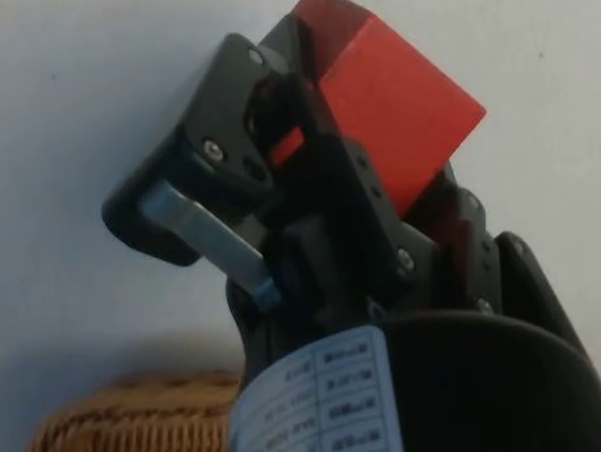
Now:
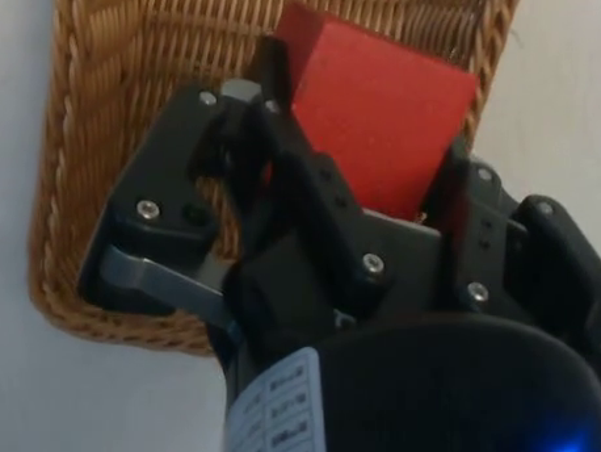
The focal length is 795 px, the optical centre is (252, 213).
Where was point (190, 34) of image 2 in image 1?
out of view
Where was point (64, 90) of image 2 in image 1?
out of view
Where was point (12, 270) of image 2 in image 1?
out of view
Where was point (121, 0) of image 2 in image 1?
out of view
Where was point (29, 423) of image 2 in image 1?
out of view
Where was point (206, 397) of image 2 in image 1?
out of view
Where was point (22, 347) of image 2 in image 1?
out of view
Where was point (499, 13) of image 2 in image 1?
out of view
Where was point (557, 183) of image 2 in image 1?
out of view
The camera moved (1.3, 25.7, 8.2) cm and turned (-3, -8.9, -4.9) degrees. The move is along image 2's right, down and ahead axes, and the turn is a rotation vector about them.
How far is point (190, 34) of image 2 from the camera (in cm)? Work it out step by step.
Same point in image 1: out of view, so can't triangulate
Estimated depth ≈ 38.1 cm
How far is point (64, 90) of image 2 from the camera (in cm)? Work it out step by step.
Same point in image 1: out of view, so can't triangulate
Estimated depth ≈ 34.0 cm
